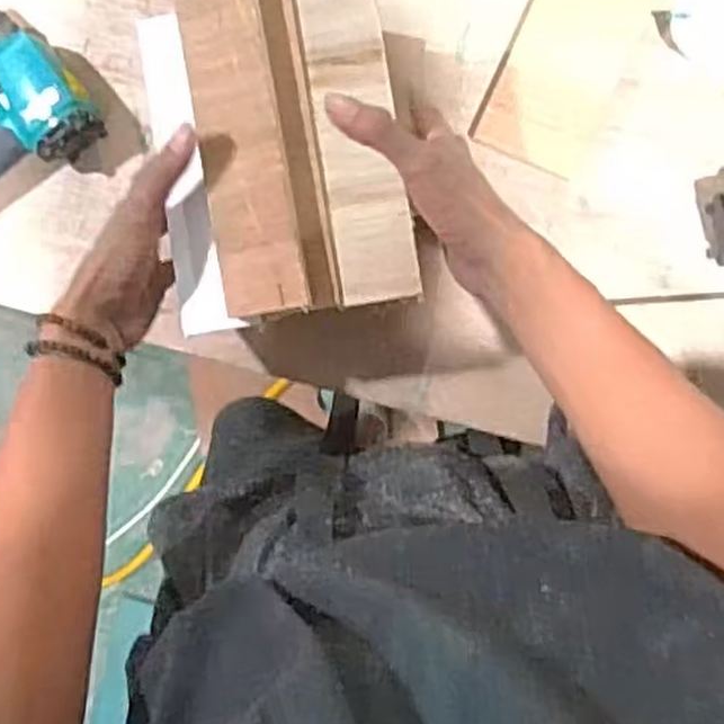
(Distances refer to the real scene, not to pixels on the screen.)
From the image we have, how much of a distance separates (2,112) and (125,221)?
0.22 m

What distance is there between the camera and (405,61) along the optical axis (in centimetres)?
63.0

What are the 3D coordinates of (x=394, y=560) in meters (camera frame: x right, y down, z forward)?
(0.015, 0.095, 0.433)

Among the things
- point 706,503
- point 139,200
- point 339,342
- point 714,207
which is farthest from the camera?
point 339,342

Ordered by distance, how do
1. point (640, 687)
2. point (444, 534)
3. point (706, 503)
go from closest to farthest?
point (640, 687), point (706, 503), point (444, 534)

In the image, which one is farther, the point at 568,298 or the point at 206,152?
the point at 206,152

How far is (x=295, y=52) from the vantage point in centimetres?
51.5

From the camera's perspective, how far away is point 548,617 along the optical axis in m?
0.37

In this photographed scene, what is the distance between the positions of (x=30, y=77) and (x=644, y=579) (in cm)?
53.0

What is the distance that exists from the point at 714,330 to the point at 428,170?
0.25 metres

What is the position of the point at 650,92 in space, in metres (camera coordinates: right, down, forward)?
(0.205, -0.192, 0.601)

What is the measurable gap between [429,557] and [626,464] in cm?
10.7

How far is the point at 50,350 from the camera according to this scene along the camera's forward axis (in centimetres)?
48.8

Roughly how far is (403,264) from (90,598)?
256 mm

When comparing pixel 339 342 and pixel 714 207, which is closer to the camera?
pixel 714 207

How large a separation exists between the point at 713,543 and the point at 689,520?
0.044ft

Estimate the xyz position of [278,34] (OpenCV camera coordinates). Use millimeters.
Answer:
(-52, -203, 511)

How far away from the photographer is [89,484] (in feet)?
1.60

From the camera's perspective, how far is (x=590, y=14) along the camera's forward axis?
59.6cm

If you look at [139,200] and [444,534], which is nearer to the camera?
[444,534]

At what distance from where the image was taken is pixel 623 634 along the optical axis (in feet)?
1.15

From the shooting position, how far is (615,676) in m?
0.33

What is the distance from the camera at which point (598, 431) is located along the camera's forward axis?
445 mm
